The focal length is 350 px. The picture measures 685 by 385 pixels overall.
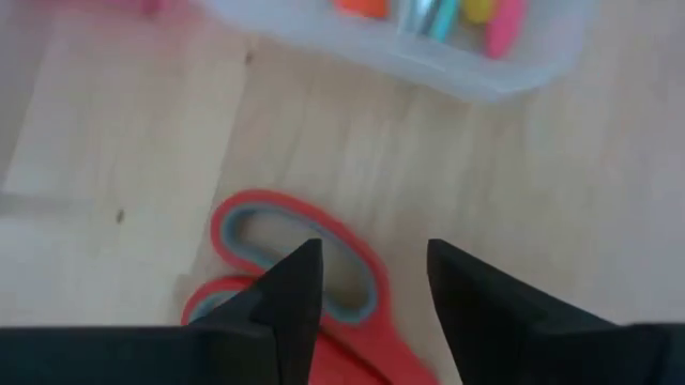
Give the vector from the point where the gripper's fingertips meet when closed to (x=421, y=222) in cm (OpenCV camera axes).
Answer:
(1.7, -0.9, 1.6)

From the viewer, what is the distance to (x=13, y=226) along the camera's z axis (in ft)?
0.45

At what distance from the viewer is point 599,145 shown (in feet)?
0.40

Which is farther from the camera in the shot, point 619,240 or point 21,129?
point 21,129

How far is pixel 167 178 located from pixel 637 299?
0.575 feet

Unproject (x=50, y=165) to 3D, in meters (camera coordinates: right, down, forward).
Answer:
(-0.120, -0.013, 0.139)

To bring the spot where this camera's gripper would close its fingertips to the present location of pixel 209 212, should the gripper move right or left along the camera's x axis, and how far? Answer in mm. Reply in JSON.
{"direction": "left", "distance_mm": 62}

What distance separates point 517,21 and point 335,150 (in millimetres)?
78

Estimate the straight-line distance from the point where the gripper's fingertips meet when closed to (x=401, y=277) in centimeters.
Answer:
2.1

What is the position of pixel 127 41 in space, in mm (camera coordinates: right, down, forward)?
(-89, -64, 141)

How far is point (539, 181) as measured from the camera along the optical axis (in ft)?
0.40

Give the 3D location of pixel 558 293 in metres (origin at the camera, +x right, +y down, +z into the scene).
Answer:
(0.074, 0.034, 0.119)

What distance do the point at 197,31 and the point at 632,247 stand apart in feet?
0.59

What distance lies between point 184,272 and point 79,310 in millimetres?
45

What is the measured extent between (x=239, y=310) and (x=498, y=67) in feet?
0.39

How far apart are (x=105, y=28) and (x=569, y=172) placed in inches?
7.50

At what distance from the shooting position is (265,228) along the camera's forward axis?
13.0 cm

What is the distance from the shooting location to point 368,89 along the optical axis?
0.13 m

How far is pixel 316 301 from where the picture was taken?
93mm

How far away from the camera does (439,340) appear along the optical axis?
12.2 cm

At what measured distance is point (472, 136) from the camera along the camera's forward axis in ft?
0.41

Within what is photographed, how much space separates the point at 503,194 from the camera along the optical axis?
0.12m

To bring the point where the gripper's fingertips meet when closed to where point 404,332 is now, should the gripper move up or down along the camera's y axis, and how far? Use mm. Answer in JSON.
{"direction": "down", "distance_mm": 29}
